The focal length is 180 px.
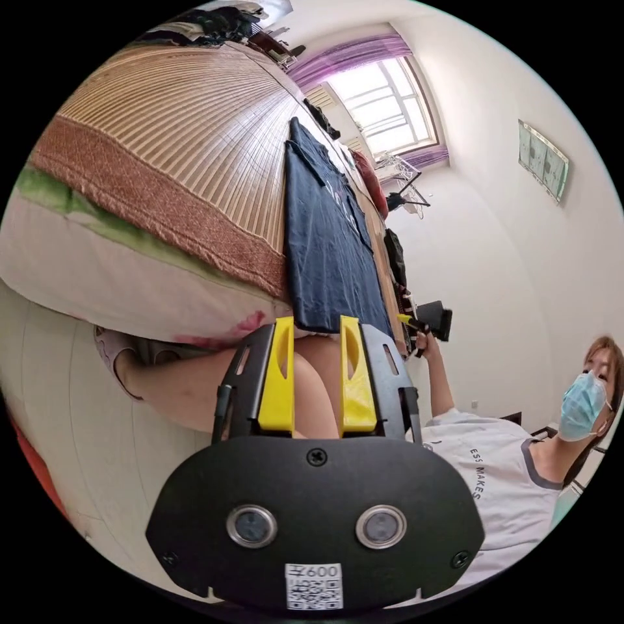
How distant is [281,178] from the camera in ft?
1.307

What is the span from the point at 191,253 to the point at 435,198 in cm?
514.8

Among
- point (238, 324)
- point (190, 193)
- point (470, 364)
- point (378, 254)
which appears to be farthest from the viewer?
point (470, 364)

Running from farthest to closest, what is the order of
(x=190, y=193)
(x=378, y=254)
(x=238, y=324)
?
(x=378, y=254), (x=238, y=324), (x=190, y=193)

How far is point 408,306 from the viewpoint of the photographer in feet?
4.765

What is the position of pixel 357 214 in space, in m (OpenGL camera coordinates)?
(0.262, 0.616, -0.994)

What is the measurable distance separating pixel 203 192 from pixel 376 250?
1.176 m

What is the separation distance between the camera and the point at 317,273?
1.357ft

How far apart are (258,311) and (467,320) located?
145.02 inches

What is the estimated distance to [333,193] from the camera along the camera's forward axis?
2.319 feet

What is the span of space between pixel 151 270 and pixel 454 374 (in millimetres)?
3779

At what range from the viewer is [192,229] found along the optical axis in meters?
0.189

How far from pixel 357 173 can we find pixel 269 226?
180.0 centimetres

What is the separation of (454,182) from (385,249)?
168.69 inches

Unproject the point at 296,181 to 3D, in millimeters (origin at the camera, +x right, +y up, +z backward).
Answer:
(-49, 383, -435)

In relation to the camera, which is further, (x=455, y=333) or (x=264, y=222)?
(x=455, y=333)

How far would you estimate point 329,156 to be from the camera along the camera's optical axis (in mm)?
837

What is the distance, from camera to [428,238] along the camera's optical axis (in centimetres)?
330.6

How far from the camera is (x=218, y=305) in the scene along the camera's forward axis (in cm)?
24.6

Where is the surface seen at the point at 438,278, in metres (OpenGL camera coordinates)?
(2.438, 0.758, -3.093)

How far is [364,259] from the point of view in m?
0.905

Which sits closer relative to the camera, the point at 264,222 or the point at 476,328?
the point at 264,222

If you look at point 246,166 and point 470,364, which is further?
point 470,364
